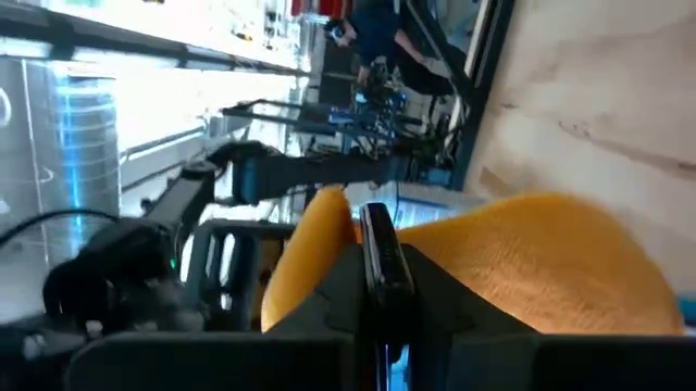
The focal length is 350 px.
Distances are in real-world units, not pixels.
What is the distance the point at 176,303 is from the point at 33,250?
3.446 metres

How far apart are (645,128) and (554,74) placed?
0.544 feet

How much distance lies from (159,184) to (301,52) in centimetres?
259.7

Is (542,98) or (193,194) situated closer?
(193,194)

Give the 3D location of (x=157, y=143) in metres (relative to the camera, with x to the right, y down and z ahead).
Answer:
(-2.110, -0.596, 3.827)

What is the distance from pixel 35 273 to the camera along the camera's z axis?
2.740 metres

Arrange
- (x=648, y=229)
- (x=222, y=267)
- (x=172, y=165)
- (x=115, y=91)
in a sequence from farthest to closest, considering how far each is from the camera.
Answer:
1. (x=172, y=165)
2. (x=115, y=91)
3. (x=648, y=229)
4. (x=222, y=267)

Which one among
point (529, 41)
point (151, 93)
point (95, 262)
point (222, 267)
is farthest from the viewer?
point (151, 93)

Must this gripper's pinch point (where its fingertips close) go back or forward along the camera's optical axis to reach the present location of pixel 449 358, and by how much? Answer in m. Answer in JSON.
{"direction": "back", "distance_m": 0.052}

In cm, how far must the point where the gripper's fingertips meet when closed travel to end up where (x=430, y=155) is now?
56.3

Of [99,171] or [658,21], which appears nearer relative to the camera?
[658,21]

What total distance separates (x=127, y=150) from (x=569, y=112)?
387.1 cm

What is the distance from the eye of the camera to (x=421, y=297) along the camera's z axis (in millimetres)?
72

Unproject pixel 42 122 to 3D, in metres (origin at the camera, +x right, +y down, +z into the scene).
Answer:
(-2.205, -0.547, 2.500)

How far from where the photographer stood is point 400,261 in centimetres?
8.6

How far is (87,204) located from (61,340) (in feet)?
10.948

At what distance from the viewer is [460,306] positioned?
66 millimetres

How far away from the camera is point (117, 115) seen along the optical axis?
287.0 centimetres

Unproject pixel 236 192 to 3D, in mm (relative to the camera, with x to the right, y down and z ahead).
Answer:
(-155, -8, 482)

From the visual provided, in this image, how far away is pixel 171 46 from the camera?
2.850 m

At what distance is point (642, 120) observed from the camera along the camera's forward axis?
10.64 inches

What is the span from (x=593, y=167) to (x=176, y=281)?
1.183ft

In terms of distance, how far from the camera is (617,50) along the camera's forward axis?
0.309 meters

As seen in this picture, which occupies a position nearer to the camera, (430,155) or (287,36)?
(430,155)

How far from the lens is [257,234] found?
0.156m

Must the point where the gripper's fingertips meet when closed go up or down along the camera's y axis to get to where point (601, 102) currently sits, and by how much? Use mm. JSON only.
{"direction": "up", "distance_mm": 106}

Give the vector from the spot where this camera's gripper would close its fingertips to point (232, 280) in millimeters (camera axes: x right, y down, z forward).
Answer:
(-62, 17, 45)
